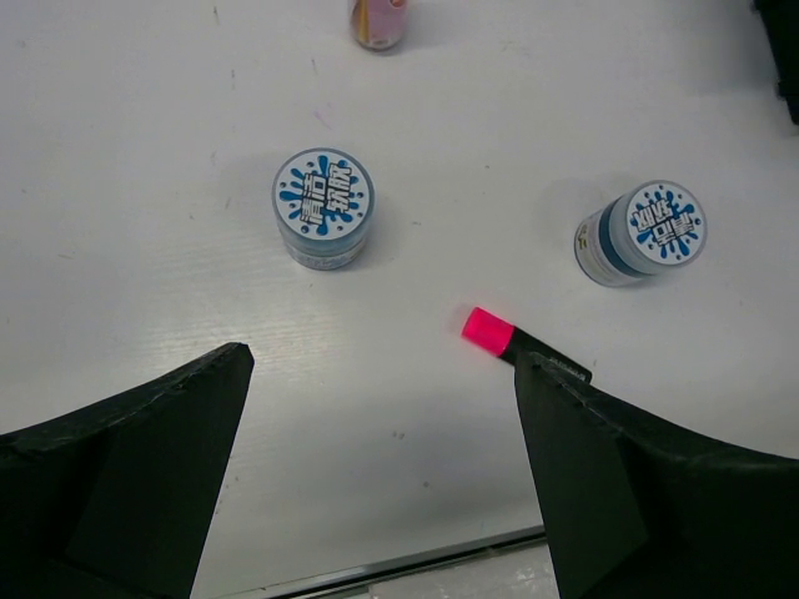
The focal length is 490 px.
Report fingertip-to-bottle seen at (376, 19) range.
31 centimetres
